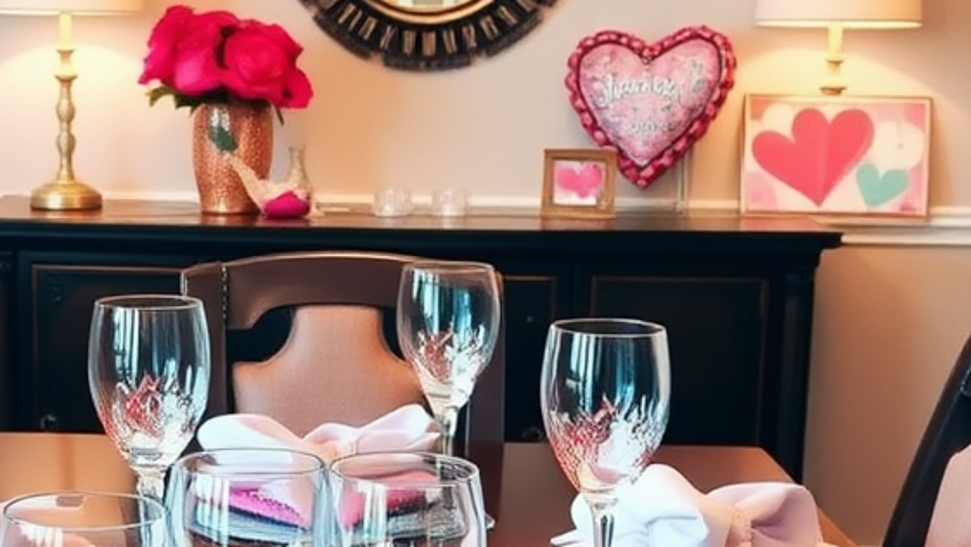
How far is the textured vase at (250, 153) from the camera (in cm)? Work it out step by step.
Edge pixels: (228, 102), (228, 222)
Physical size ≈ 24.6 cm
Apparent size = 222 − 102 = 120 px
Focal length ≈ 1960 px
Distance from the camera = focal length × physical size ÷ apparent size = 1960 × 24.6 ÷ 120 = 401.8 cm
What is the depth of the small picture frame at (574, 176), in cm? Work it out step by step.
Edge pixels: (542, 180), (617, 180)
Physical size ≈ 15.9 cm
Apparent size = 617 − 542 = 75 px
Distance from the camera = focal length × physical size ÷ apparent size = 1960 × 15.9 ÷ 75 = 415.5 cm
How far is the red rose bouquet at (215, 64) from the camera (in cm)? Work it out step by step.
Edge pixels: (141, 70), (313, 91)
Physical size ≈ 34.4 cm
Apparent size = √((313 − 141)² + (91 − 70)²) = 173 px
Distance from the camera = focal length × physical size ÷ apparent size = 1960 × 34.4 ÷ 173 = 389.7 cm
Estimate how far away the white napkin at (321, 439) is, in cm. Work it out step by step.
Edge pixels: (198, 442), (437, 429)
Physical size ≈ 23.8 cm
Apparent size = √((437 − 198)² + (442 − 429)²) = 239 px
Distance from the camera = focal length × physical size ÷ apparent size = 1960 × 23.8 ÷ 239 = 195.2 cm
